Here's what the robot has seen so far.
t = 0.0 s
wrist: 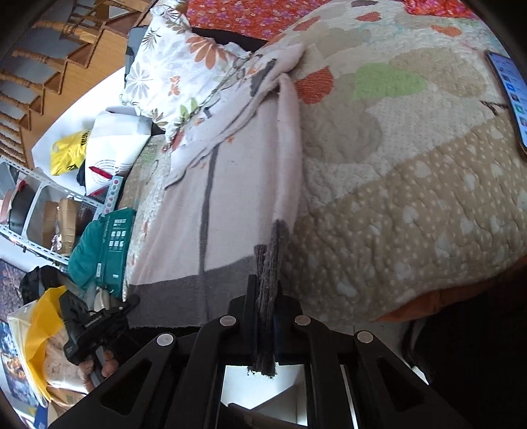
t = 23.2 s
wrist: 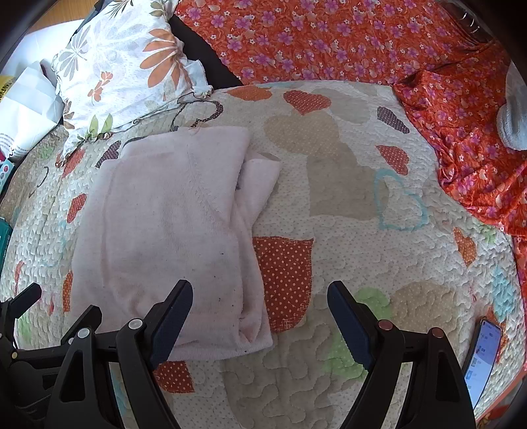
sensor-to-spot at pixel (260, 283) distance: 15.7 centimetres
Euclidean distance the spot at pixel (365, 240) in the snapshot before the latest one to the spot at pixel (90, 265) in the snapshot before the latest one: 98.6 centimetres
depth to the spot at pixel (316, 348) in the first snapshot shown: 6.2 centimetres
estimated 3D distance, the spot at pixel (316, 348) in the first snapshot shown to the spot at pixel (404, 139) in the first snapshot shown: 16.7 centimetres
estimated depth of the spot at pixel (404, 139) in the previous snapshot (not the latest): 12.5 centimetres
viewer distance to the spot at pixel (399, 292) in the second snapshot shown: 16.2 centimetres
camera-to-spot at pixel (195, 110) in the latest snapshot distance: 32.2 centimetres
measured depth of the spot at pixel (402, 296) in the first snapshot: 10.4 centimetres
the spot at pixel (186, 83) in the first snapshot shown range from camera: 48.8 centimetres
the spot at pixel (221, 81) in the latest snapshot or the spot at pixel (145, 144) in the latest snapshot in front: the spot at pixel (145, 144) in the latest snapshot
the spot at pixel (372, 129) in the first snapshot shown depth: 14.9 centimetres
